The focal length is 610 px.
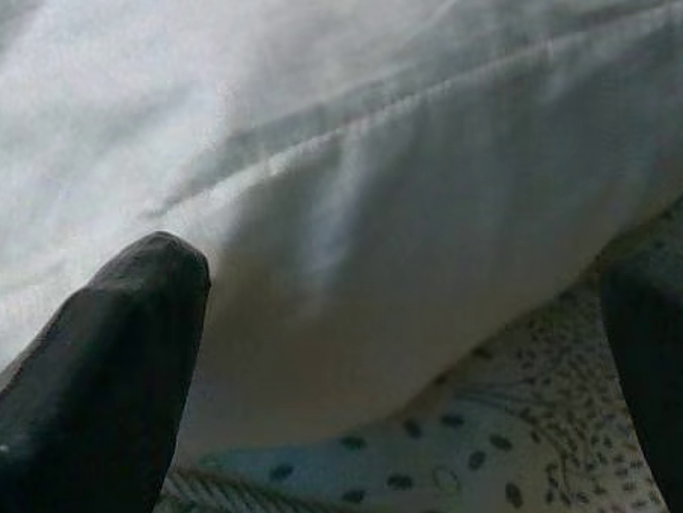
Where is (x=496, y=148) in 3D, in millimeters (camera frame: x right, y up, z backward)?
(37, 26, -146)

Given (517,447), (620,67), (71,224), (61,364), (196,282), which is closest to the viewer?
(61,364)

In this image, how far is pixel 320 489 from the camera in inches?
8.84

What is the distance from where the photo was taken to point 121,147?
0.415 feet

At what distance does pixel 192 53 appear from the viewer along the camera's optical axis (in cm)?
13.2

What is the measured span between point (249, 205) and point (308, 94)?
0.028 metres

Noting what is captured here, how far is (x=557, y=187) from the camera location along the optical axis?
0.165 meters

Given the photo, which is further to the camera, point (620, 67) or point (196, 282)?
point (620, 67)

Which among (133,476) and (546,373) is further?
(546,373)

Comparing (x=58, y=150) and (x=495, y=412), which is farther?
(x=495, y=412)

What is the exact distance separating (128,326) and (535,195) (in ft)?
0.389

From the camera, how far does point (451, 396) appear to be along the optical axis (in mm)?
243

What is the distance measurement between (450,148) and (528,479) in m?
0.138

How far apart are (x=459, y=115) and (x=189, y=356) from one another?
82 millimetres

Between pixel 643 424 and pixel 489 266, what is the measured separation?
7.0 centimetres

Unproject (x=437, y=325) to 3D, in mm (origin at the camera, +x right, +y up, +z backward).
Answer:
(24, -17, -153)

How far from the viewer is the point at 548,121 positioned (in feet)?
0.514

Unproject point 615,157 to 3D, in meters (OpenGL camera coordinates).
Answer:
(0.083, 0.030, -0.182)

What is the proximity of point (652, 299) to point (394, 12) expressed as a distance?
0.287 feet

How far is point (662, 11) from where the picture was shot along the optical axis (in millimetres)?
187

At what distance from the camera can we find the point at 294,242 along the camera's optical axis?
0.114 meters

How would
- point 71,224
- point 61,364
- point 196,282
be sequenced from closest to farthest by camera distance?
point 61,364
point 196,282
point 71,224

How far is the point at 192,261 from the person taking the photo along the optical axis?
93mm
